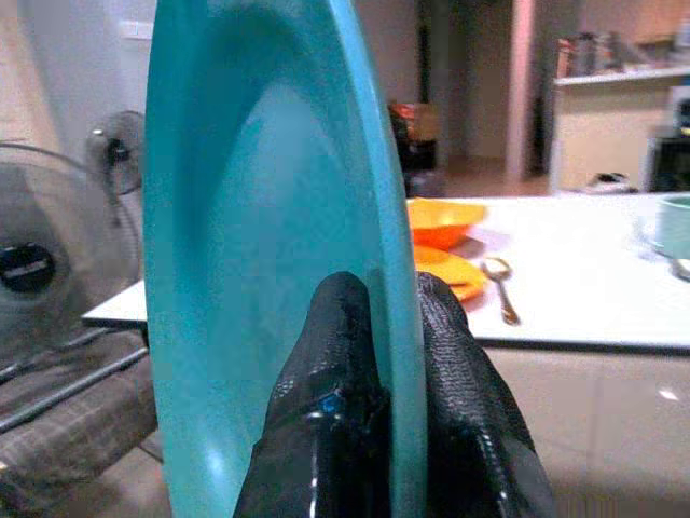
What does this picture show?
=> A black gripper holds a teal dish in front of a white table with orange dishes and a spoon on it, with fans to the left.
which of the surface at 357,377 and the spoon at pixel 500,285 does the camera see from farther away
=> the spoon at pixel 500,285
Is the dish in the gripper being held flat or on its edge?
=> It is being held upright on its edge.
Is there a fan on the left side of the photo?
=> Yes, there is a fan on the left.
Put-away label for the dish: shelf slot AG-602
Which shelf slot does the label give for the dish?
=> Slot AG-602
